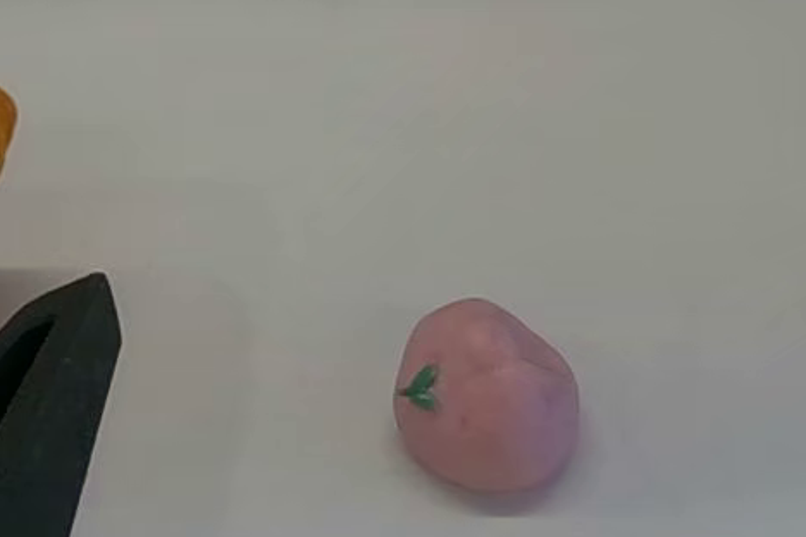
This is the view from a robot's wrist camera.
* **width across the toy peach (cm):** 6
